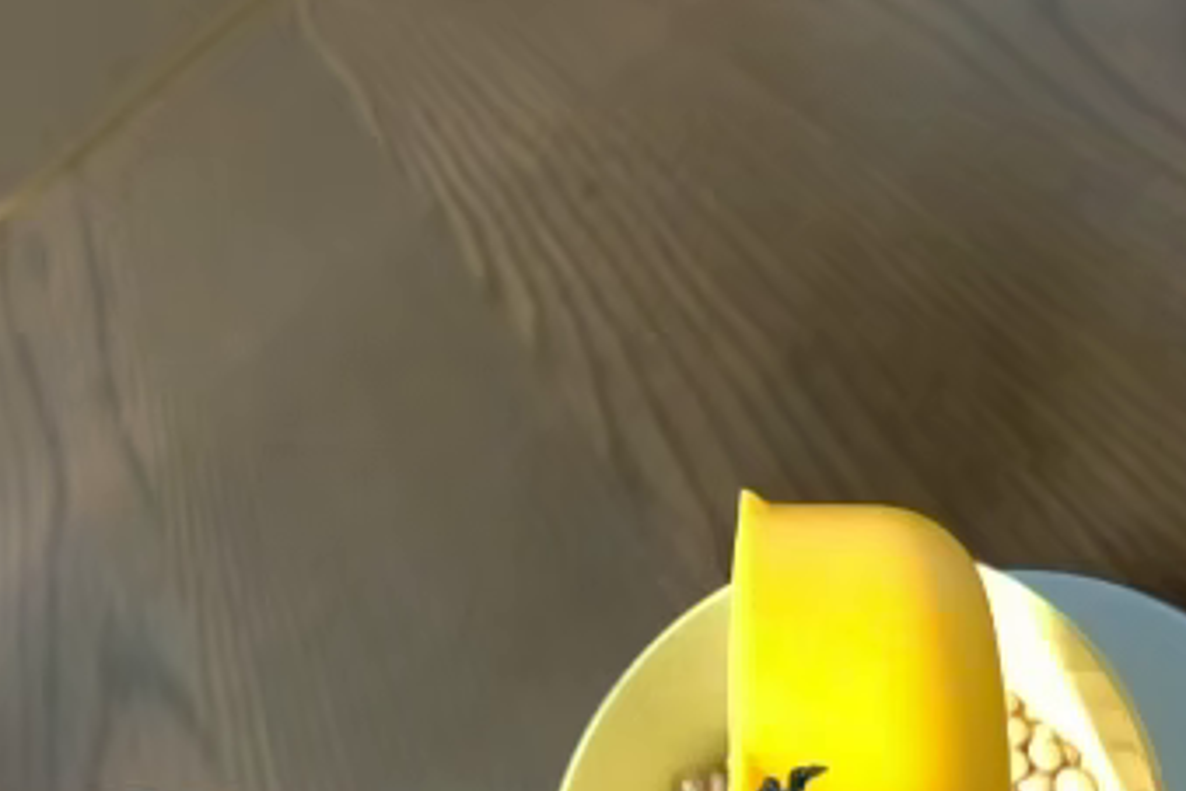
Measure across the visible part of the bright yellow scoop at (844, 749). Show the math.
Physical size ≈ 3.0 cm
Edges: (729, 749), (1005, 749)
Size in the image = 1005 - 729 = 276 px
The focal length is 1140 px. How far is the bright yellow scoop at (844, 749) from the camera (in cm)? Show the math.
Depth = focal length * physical size / size in the image = 1140 * 3.0 / 276 = 12.4 cm
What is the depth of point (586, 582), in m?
0.376
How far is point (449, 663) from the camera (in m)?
0.386
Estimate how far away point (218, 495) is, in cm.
50.3
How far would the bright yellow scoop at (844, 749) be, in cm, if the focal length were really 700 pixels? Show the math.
Depth = focal length * physical size / size in the image = 700 * 3.0 / 276 = 7.6 cm
